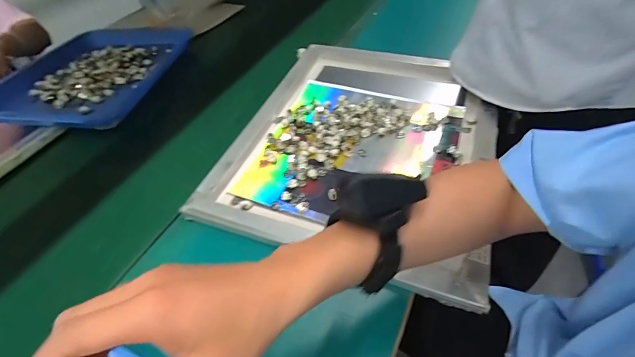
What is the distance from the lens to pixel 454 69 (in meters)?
0.621

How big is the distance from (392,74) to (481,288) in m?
0.493

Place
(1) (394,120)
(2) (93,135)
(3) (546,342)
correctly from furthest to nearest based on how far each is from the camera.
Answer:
(2) (93,135)
(1) (394,120)
(3) (546,342)

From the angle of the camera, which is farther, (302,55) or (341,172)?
(302,55)

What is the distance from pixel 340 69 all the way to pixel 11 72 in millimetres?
789

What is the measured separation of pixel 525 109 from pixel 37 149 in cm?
88.2

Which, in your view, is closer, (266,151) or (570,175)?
(570,175)

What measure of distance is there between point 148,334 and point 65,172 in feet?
2.150

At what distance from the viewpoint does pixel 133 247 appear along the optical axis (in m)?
0.734

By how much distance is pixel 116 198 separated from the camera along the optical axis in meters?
0.723

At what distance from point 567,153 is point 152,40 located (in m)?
0.999

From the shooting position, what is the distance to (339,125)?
593 millimetres

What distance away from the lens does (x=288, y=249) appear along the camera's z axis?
10.23 inches

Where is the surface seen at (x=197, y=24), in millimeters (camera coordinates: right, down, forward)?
(-395, -506, 1103)

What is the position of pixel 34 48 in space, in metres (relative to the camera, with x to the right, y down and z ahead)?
(-0.786, -0.361, 0.931)

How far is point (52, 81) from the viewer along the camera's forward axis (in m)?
0.783

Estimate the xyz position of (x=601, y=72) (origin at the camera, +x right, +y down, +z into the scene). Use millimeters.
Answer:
(402, -150, 470)

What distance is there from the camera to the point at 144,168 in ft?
2.425

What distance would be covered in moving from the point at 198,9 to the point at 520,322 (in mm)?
1178

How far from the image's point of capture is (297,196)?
520 mm

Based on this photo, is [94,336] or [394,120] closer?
[94,336]

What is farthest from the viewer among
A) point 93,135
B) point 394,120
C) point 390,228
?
point 93,135

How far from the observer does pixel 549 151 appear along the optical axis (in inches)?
10.79
